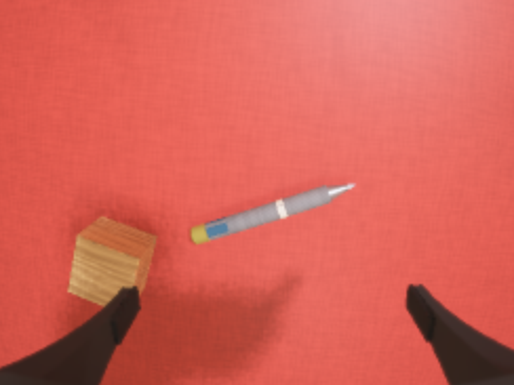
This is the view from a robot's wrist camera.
**Question:** Which one is farther, camera-wise: point [325, 383] or the pen seen at [266, 213]?
**Answer:** Point [325, 383]

**Question:** Which one is farther, camera-wise: point [172, 279] or the block seen at [110, 260]?
**Answer:** Point [172, 279]

**Question:** Which one is farther, camera-wise: point [30, 335] or point [121, 59]?
**Answer:** Point [30, 335]

**Question:** Let me check the distance from the block seen at [110, 260] to the pen seen at [266, 213]. Measure in inches. A rough figure will do.
**Answer:** About 3 inches

**Question:** What's the distance to point [405, 137] from the camera position, in inches? A rough figure will do.
**Answer:** About 9 inches

**Question:** Find the distance between point [327, 267] and the camera. Measure in inches. A rough figure will do.
**Answer:** About 10 inches

**Question:** At what distance from the camera does point [454, 112] appear, in inches? A rough figure will do.
**Answer:** About 9 inches

